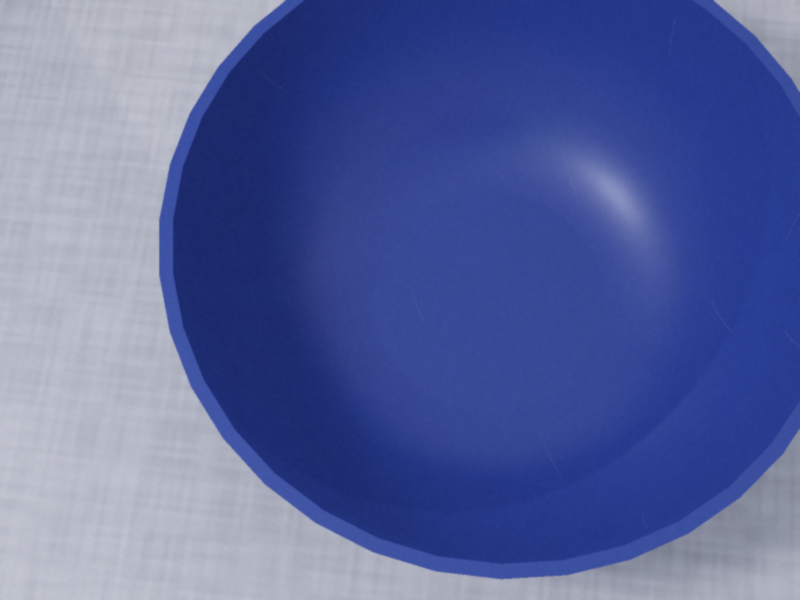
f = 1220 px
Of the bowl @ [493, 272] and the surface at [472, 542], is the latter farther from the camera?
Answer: no
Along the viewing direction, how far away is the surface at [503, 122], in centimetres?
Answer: 31.9 cm
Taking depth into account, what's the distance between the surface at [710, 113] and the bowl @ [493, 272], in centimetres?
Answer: 6.6 cm
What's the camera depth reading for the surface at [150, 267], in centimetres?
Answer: 31.9 cm
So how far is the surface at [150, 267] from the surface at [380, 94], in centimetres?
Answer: 7.5 cm
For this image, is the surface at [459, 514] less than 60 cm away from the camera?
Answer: yes
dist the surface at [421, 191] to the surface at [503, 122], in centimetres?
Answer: 2.8 cm
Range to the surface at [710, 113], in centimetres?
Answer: 29.5 cm
